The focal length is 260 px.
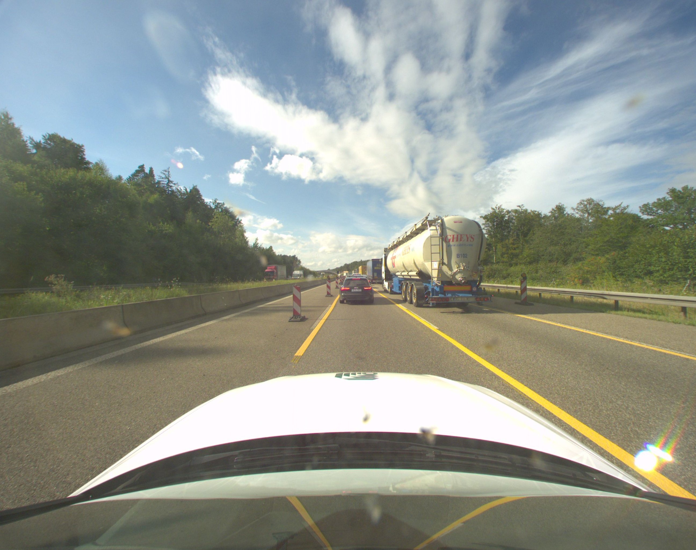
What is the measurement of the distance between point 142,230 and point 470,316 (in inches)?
1578

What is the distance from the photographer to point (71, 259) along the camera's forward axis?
27.0 m

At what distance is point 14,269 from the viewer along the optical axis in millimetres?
21652

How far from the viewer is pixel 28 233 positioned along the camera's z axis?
22.4 m

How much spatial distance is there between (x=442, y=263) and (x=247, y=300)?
10.7 metres

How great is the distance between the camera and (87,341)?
5883 mm

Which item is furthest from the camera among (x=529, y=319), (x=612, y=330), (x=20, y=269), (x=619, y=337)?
(x=20, y=269)

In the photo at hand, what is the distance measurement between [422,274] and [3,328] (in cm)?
1138

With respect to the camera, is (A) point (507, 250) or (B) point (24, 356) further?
(A) point (507, 250)

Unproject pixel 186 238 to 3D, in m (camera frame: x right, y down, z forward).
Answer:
(-28.95, -6.04, 45.30)

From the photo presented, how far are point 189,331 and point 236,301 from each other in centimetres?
646

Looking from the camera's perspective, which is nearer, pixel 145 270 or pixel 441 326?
pixel 441 326

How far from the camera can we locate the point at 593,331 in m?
6.52

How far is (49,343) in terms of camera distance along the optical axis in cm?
523

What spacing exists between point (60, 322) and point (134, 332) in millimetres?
1677

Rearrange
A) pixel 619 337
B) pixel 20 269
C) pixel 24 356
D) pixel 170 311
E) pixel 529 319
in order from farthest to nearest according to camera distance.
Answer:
1. pixel 20 269
2. pixel 170 311
3. pixel 529 319
4. pixel 619 337
5. pixel 24 356

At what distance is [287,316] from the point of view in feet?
32.1

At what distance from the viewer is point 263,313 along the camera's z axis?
10661mm

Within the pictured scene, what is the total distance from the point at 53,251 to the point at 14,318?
3029 cm

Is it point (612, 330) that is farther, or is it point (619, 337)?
point (612, 330)

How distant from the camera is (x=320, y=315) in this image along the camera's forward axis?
381 inches

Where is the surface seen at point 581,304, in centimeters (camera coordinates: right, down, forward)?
(1001, 135, 1141)

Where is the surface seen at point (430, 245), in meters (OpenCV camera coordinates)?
(2.97, -1.05, 9.97)
